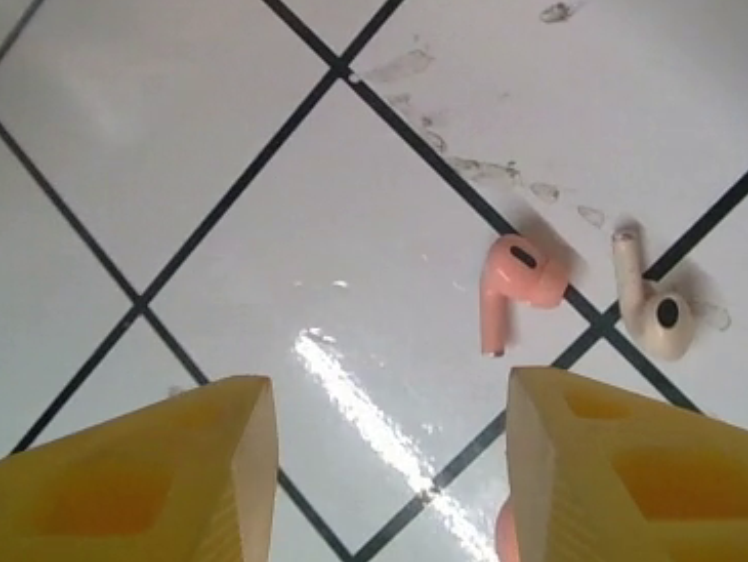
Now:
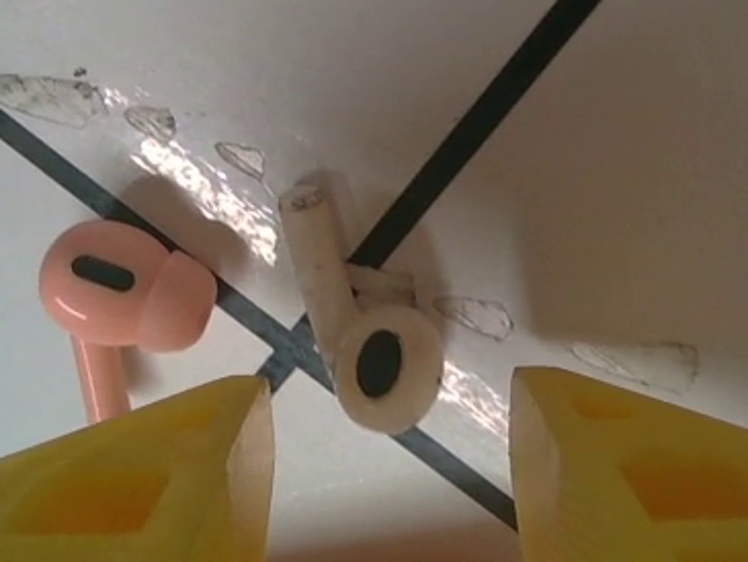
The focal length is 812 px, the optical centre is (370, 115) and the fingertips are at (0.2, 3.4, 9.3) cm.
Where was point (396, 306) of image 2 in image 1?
[673, 294]
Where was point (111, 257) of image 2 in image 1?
[527, 250]
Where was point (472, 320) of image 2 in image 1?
[707, 317]
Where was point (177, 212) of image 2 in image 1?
[548, 240]
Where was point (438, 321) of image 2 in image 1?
[689, 315]
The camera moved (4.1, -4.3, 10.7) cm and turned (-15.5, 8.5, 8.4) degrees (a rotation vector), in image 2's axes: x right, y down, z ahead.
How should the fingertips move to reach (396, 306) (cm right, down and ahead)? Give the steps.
Match in image 1: (673, 294)
Lens distortion: small
Corrected for the turn = (673, 294) rotated by (15.5, -8.5, -8.4) degrees = (544, 34)
Shift in y = 34 - 306 = -272 px
Pixels from centre = 34 - 115 = -81 px
Depth = (focal length * move down - pixels from centre * move ahead) / shift = (812 * (-4.3) - (-81) * 10.7) / (-272) = (-3491.6 - (-866.7)) / (-272) = -2624.9 / (-272) = 9.7 cm
Right of the camera = (x - centre x) * depth / focal length = (396 - 370) * 9.7 / 812 = 0.3 cm
Down from the camera = (y - centre y) * depth / focal length = (306 - 115) * 9.7 / 812 = 2.3 cm
Offset = (right, down, depth) - fingertips = (0.3, 2.3, 9.7) - (0.2, 3.4, 9.3) = (0.1, -1.1, 0.4) cm
Between the fingers? maybe
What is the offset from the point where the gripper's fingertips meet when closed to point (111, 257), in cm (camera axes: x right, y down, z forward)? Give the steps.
Match in image 1: (527, 250)
Lens distortion: small
Corrected for the turn = (527, 250) rotated by (15.5, -8.5, -8.4) degrees = (405, 14)
Shift in x = 405 - 111 = 294 px
Pixels from centre = 405 - 370 = 35 px
Depth = (focal length * move right - pixels from centre * move ahead) / shift = (812 * 4.1 - 35 * 10.7) / 294 = (3329.2 - 374.5) / 294 = 2954.7 / 294 = 10.0 cm
Right of the camera = (x - centre x) * depth / focal length = (111 - 370) * 10.0 / 812 = -3.2 cm
Down from the camera = (y - centre y) * depth / focal length = (257 - 115) * 10.0 / 812 = 1.7 cm
Offset = (right, down, depth) - fingertips = (-3.2, 1.7, 10.0) - (0.2, 3.4, 9.3) = (-3.4, -1.7, 0.7) cm
Between the fingers? maybe
